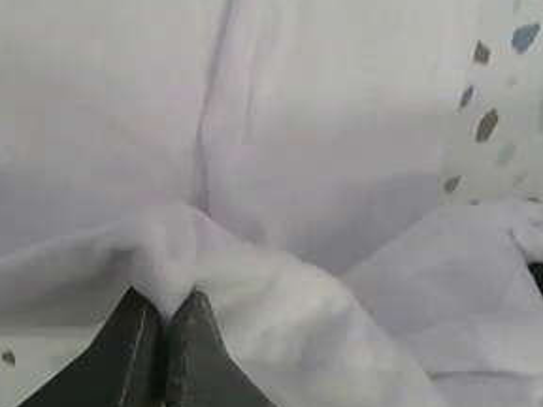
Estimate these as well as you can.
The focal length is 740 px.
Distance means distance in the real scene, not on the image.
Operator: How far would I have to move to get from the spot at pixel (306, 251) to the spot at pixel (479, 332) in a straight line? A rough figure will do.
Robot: 3 in.
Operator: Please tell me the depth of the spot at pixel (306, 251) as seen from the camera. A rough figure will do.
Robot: 11 in.
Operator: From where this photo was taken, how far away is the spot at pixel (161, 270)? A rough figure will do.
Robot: 6 in.
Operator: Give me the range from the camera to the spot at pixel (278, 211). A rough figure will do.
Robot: 11 in.
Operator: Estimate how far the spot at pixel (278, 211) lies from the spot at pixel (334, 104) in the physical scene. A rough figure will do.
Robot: 2 in.
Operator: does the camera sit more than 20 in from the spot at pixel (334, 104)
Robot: No.
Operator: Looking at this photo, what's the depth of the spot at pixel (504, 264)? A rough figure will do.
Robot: 9 in.
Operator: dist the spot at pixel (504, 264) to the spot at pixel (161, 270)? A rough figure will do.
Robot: 5 in.
